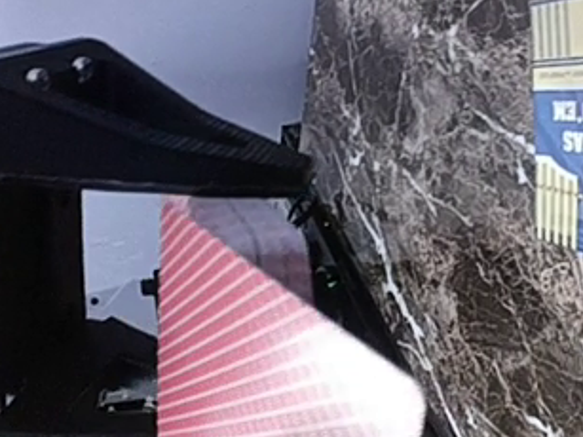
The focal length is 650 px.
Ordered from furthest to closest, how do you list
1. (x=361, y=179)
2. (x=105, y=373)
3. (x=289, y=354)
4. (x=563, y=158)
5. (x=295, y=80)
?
(x=295, y=80) → (x=361, y=179) → (x=563, y=158) → (x=105, y=373) → (x=289, y=354)

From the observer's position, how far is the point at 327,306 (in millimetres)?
495

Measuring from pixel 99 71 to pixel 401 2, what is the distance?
255 millimetres

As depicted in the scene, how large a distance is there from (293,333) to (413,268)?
12.32 inches

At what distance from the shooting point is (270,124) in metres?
0.647

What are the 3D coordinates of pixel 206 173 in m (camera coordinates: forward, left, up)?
(0.131, 0.017, 0.009)

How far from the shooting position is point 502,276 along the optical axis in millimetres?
296

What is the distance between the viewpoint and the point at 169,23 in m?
0.552

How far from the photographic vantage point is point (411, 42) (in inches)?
14.33

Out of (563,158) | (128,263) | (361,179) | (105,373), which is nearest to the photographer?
(105,373)

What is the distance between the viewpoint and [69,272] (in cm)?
19.1

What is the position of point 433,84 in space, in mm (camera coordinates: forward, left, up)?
(341, -77, 72)

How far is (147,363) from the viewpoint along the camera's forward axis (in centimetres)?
18.5

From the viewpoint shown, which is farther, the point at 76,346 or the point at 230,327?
the point at 76,346

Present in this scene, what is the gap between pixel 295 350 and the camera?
87 mm

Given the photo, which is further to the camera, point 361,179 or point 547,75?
point 361,179

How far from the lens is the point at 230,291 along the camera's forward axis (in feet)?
0.356

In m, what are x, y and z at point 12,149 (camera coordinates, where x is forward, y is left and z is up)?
(0.123, 0.056, 0.013)

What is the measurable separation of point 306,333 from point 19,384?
4.85 inches

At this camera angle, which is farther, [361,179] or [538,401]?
[361,179]

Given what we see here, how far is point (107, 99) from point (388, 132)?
26.7 cm
